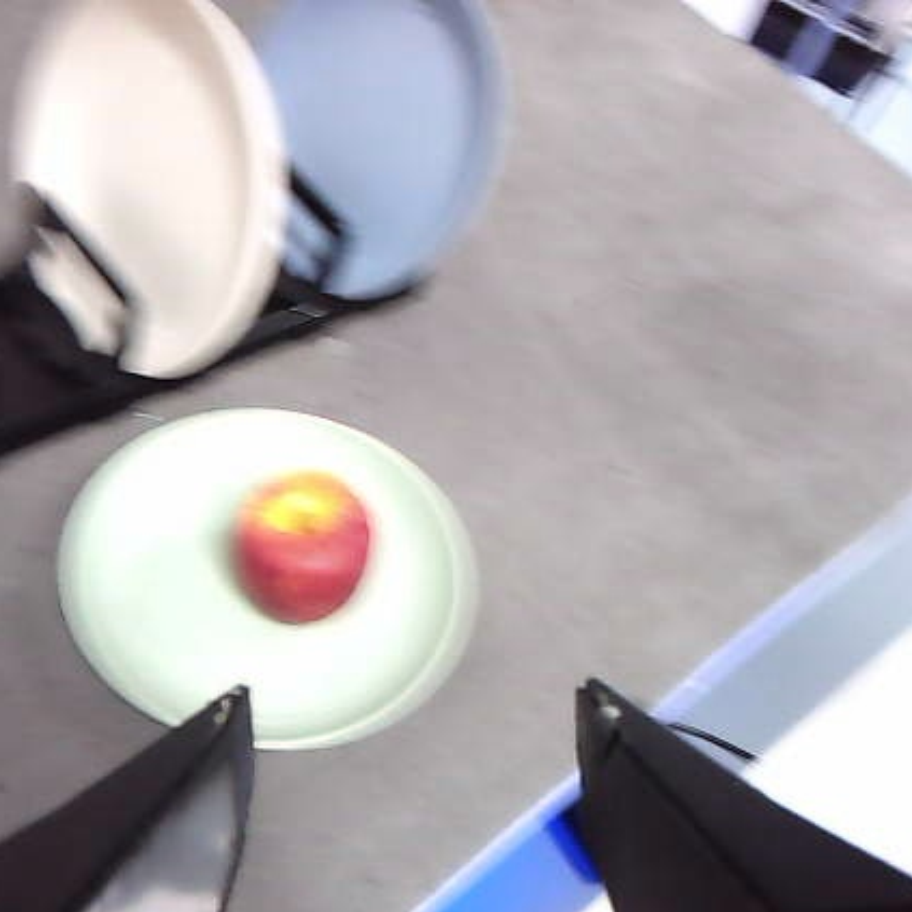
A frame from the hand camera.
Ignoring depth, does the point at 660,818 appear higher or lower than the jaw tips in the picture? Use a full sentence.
In the picture, the point at 660,818 appears lower than the jaw tips.

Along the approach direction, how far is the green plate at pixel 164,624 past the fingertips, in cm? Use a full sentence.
The forward offset of the green plate at pixel 164,624 from the gripper's fingertips along the approach axis is 32.2 cm.

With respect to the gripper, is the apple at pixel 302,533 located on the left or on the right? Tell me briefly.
The apple at pixel 302,533 lies to the gripper's left.

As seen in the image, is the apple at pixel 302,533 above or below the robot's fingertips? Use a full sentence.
The apple at pixel 302,533 appears above the robot's fingertips in the image.

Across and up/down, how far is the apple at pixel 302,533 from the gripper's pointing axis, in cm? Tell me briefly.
Move the gripper 5.5 cm left and 10.0 cm down.

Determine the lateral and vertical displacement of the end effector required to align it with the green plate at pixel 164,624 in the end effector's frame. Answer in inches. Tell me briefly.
Move the gripper 4.9 in left and 5.8 in down.

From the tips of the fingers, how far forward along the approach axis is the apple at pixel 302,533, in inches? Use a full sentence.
In the gripper's forward direction, the gap from the tips to the apple at pixel 302,533 measures 12.8 in.

